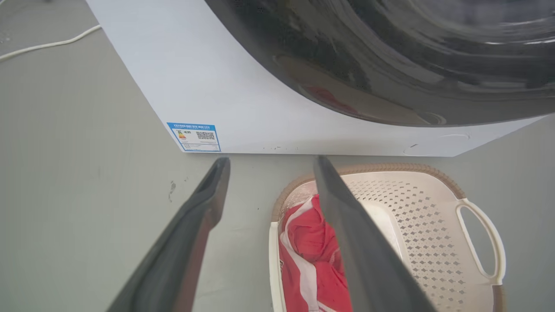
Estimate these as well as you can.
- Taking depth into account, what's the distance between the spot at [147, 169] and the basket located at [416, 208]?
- 53.7 cm.
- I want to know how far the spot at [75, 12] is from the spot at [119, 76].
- 33.4 cm.
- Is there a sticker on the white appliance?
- Yes, there is a blue and white sticker near its corner.
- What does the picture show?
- A gripper's two dark fingers point toward a pale laundry basket holding red cloth, in front of a white appliance with a large dark round door.
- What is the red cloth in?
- The red cloth is in the pale basket.
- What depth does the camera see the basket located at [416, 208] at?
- 38.3 cm.
